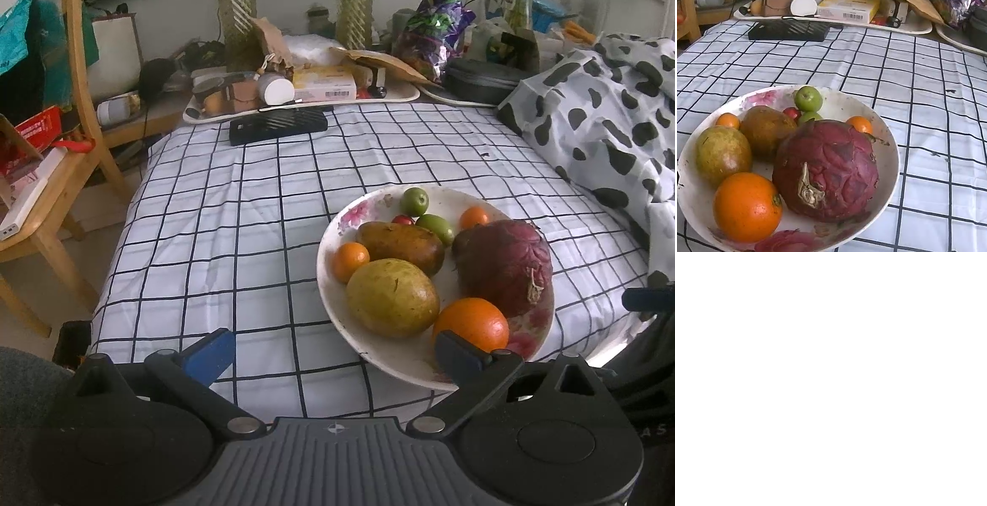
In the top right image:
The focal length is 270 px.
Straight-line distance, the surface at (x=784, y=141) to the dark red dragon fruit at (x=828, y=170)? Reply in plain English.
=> A straight line from the surface at (x=784, y=141) to the dark red dragon fruit at (x=828, y=170) would be 4.8 cm long.
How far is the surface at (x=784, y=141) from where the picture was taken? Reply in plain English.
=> The surface at (x=784, y=141) has a depth from the camera of 20.6 cm.
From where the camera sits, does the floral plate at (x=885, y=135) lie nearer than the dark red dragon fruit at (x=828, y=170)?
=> No.
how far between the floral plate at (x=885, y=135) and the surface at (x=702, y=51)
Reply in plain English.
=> The segment joining the floral plate at (x=885, y=135) and the surface at (x=702, y=51) has a length of 40.0 cm.
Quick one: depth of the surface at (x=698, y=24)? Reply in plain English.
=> The distance between the lens and the surface at (x=698, y=24) is 96.0 cm.
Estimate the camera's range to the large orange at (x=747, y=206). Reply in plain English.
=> Seen from the camera, the large orange at (x=747, y=206) lies at a depth of 17.6 cm.
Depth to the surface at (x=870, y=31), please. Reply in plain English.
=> From the lens, the surface at (x=870, y=31) is about 51.8 cm away.
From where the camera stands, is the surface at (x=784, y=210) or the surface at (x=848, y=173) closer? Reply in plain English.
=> Comparing how far the surface at (x=784, y=210) and the surface at (x=848, y=173) are from the camera, the nearer is the surface at (x=848, y=173).
